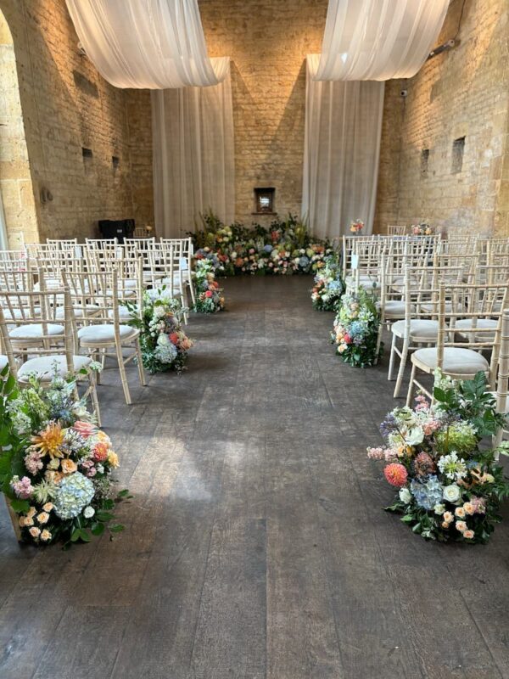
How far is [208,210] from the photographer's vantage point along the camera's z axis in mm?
11102

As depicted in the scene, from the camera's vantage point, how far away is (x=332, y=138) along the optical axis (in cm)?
1072

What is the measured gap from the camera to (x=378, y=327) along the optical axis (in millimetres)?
4262

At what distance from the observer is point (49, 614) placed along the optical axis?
1677 mm

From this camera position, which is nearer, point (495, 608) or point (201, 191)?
point (495, 608)

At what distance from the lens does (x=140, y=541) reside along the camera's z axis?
2.04 m

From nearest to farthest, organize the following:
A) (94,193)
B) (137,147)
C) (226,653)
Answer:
(226,653)
(94,193)
(137,147)

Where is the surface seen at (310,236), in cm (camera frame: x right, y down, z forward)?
(128, -234, 1106)

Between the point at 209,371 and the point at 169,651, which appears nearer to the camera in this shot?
the point at 169,651

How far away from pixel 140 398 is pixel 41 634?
205cm

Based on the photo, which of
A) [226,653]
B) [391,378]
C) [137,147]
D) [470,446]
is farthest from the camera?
[137,147]

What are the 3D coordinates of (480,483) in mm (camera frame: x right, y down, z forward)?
(931, 592, 2006)

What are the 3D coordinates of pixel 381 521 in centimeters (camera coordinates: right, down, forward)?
(56, 80, 214)

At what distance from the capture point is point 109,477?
2.37 m

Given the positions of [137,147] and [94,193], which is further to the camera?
[137,147]

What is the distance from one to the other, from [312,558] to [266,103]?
10673 mm

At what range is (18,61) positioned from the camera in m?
5.87

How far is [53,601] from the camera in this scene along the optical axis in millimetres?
1733

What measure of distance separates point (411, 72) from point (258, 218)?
514cm

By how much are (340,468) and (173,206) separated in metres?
9.53

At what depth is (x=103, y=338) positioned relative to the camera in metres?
3.43

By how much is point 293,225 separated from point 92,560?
9609 millimetres

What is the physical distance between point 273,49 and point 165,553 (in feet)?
36.2
